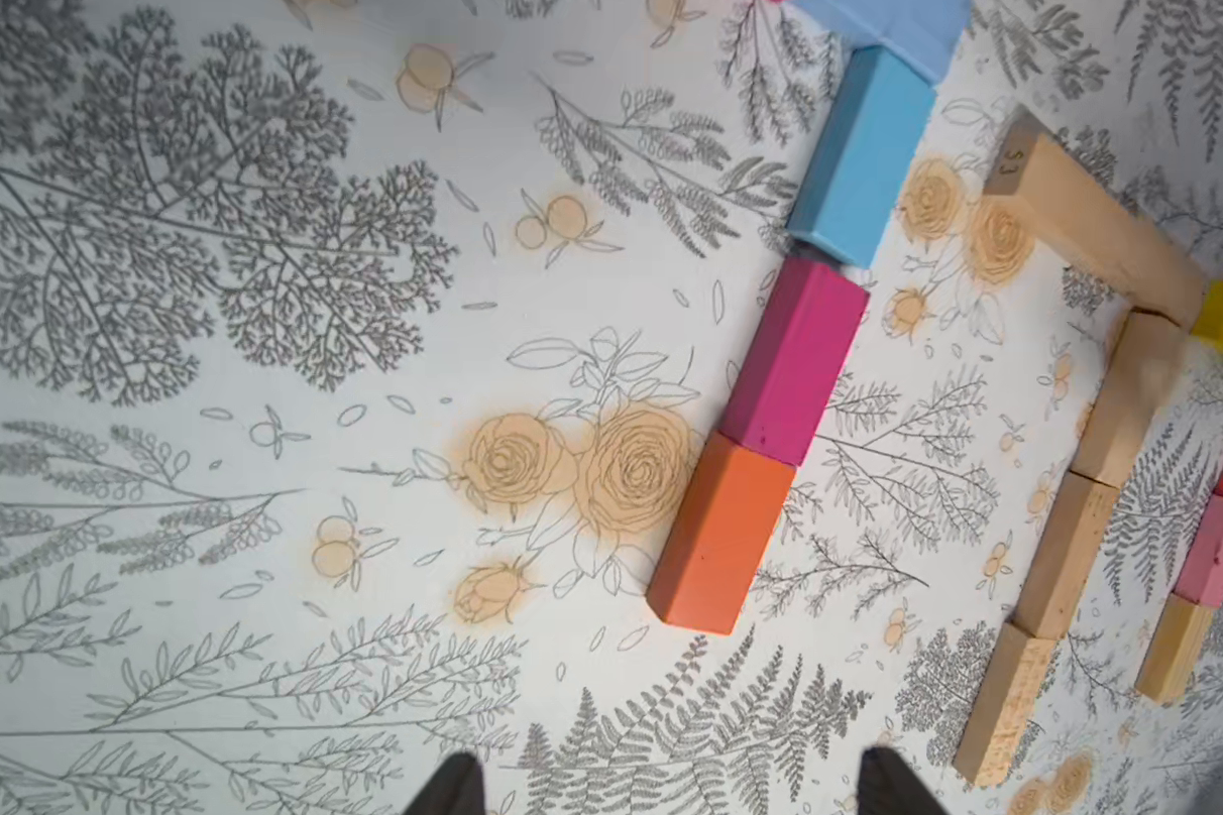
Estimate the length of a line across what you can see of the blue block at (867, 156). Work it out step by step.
Real span ≈ 3.1 cm
Endpoints: (820, 138), (907, 172)
Span in the image = √((907 − 820)² + (172 − 138)²) = 93 px
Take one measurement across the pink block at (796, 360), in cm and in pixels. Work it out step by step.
Real span ≈ 3.1 cm
Endpoints: (752, 342), (837, 377)
Span in the image = √((837 − 752)² + (377 − 342)²) = 92 px
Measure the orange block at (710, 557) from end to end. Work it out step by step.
Real span ≈ 5.9 cm
Endpoints: (683, 626), (753, 452)
Span in the image = √((753 − 683)² + (626 − 452)²) = 188 px
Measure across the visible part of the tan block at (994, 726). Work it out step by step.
Real span ≈ 7.4 cm
Endpoints: (973, 784), (1029, 636)
Span in the image = √((1029 − 973)² + (784 − 636)²) = 158 px
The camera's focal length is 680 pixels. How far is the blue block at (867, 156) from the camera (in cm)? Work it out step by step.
Distance = focal length × real span / span in the image = 680 × 3.1 / 93 = 22.7 cm
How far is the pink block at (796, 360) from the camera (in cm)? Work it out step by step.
Distance = focal length × real span / span in the image = 680 × 3.1 / 92 = 22.9 cm
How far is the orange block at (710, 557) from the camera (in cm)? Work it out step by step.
Distance = focal length × real span / span in the image = 680 × 5.9 / 188 = 21.3 cm
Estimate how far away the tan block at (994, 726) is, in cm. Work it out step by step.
Distance = focal length × real span / span in the image = 680 × 7.4 / 158 = 31.8 cm
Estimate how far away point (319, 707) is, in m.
0.19
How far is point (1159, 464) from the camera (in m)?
0.36
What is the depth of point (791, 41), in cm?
20.8
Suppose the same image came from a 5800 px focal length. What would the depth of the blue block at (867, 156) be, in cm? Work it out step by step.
Distance = focal length × real span / span in the image = 5800 × 3.1 / 93 = 193.3 cm
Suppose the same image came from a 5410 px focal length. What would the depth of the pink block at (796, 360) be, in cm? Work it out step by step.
Distance = focal length × real span / span in the image = 5410 × 3.1 / 92 = 182.3 cm
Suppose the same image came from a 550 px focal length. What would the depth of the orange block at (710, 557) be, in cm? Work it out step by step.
Distance = focal length × real span / span in the image = 550 × 5.9 / 188 = 17.3 cm
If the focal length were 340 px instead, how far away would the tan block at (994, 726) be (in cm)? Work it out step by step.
Distance = focal length × real span / span in the image = 340 × 7.4 / 158 = 15.9 cm
